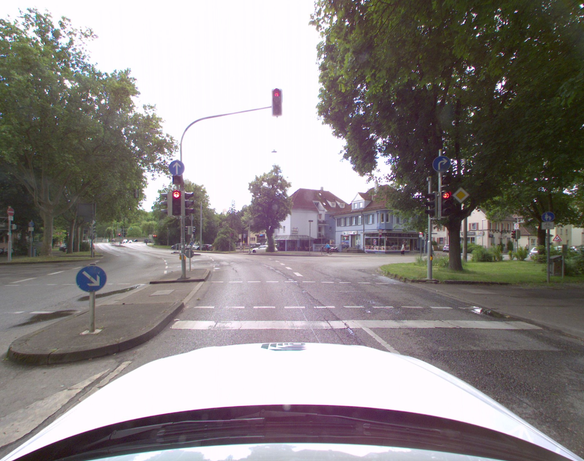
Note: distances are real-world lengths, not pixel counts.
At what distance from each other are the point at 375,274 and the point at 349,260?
11883 millimetres

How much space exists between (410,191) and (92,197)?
106 feet

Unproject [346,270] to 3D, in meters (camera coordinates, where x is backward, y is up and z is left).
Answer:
(-15.23, -2.22, -3.02)

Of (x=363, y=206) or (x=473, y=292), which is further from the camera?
(x=363, y=206)

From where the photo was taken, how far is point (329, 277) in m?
11.8

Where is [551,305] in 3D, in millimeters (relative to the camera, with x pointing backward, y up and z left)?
(-6824, -1803, -6268)

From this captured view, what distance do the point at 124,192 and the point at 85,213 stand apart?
5933 millimetres

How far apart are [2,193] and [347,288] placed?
34617mm

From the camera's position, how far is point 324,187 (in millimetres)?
67683

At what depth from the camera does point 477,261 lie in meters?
25.4

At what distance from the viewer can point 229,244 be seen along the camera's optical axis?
43266 millimetres

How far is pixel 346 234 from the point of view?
5231cm

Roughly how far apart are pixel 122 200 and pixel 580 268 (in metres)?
40.1

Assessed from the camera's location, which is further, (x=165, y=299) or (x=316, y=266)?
(x=316, y=266)

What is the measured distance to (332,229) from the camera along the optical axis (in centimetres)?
6190

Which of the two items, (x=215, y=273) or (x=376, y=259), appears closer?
(x=215, y=273)

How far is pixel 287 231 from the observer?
57.7 m

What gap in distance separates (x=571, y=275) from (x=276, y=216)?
28.8m

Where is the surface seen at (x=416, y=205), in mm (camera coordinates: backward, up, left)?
(-14749, 1284, -6521)

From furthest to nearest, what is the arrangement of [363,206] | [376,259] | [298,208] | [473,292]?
[298,208] → [363,206] → [376,259] → [473,292]

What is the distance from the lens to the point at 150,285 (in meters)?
9.71

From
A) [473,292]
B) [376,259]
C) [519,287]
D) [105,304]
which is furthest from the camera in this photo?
[376,259]

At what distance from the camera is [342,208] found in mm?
64129
